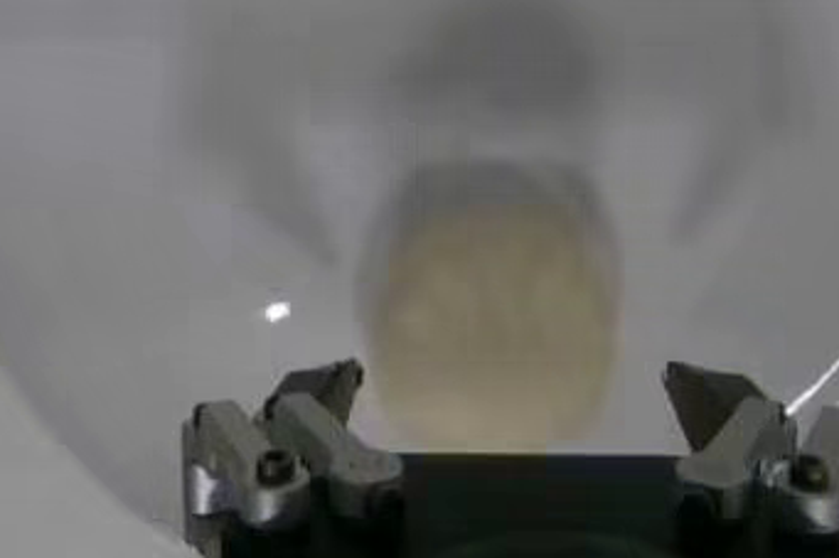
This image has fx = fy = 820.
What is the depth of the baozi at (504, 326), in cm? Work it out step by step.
Real size ≈ 8.1 cm
Endpoints: (375, 326), (616, 326)
Size in pixels = 616 - 375 = 241 px
Depth = focal length * real size / size in pixels = 820 * 8.1 / 241 = 27.6 cm
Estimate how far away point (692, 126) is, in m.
0.28
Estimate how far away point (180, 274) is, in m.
0.25
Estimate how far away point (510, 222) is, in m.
0.27
